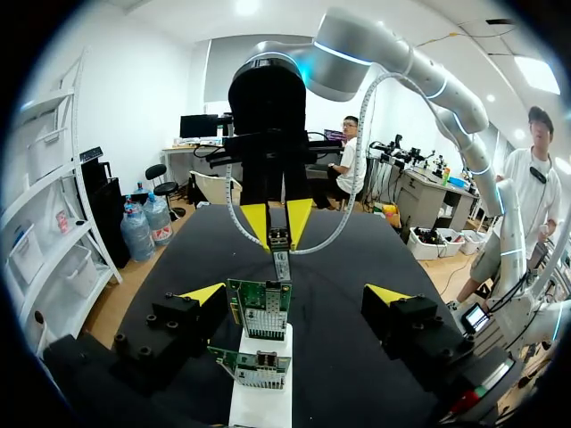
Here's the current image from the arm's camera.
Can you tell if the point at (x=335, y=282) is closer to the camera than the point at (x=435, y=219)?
yes
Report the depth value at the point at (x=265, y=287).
18cm
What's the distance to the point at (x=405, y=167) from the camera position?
180cm
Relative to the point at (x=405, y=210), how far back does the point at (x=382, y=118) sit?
69cm
